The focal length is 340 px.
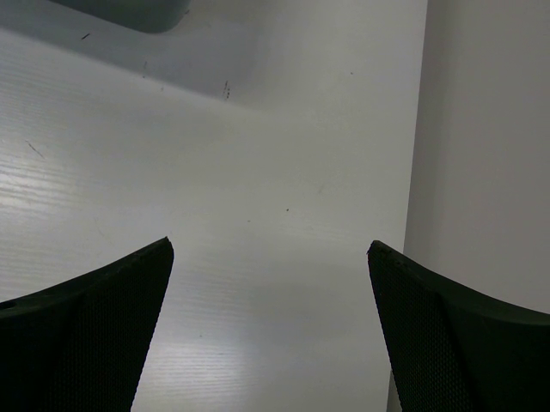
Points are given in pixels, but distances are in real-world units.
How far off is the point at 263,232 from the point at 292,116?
0.12 metres

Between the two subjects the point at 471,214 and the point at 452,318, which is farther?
the point at 471,214

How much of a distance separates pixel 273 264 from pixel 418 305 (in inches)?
9.26

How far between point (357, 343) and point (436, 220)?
16.8 centimetres

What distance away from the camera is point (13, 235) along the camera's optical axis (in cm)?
24.0

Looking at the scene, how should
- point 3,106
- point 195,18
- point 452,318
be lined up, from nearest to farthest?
point 452,318
point 3,106
point 195,18

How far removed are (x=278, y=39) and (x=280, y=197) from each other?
158 mm

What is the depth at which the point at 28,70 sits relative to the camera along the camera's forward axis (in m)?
0.25

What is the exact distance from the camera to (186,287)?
11.34 inches

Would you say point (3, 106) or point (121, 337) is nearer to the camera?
point (121, 337)

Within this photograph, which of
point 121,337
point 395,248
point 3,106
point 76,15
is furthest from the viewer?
point 395,248

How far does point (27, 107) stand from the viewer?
0.25 m

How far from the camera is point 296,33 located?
0.34 m

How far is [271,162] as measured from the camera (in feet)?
1.07

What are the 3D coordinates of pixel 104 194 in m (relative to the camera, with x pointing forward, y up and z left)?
(0.265, 0.007, 0.141)

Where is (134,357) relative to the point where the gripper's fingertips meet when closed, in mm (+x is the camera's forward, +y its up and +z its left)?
(-37, -33, 44)

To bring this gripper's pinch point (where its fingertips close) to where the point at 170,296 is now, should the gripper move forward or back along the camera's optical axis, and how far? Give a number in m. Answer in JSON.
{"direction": "forward", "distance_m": 0.133}

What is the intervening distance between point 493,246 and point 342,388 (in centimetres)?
20.9

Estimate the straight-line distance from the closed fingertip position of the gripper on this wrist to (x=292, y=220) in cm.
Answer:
18.4

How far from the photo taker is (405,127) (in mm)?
396

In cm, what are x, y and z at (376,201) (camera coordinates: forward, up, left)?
(37.6, 0.3, -10.5)

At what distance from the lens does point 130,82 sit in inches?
10.85

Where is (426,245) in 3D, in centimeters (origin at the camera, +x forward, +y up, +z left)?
(39.6, -4.9, -17.0)

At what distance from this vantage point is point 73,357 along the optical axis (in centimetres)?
8.0

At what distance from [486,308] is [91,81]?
0.978ft

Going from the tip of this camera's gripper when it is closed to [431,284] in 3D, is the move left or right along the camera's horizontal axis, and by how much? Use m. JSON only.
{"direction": "right", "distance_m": 0.048}
